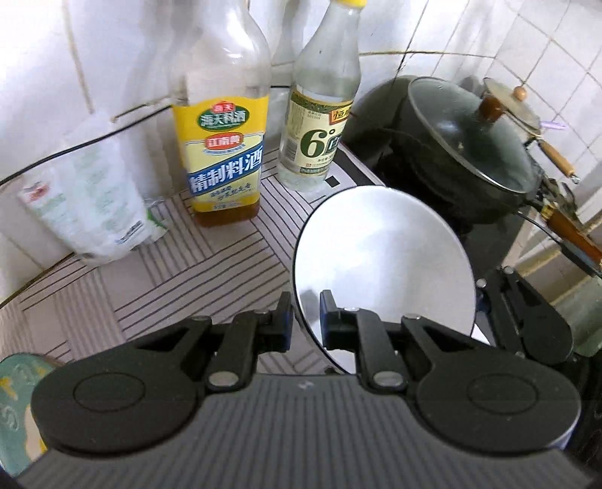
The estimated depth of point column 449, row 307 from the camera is 15cm.
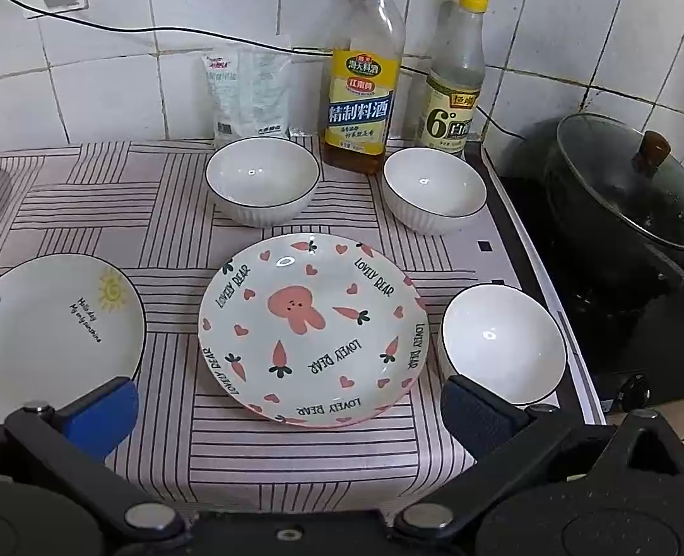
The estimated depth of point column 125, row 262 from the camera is 46cm.
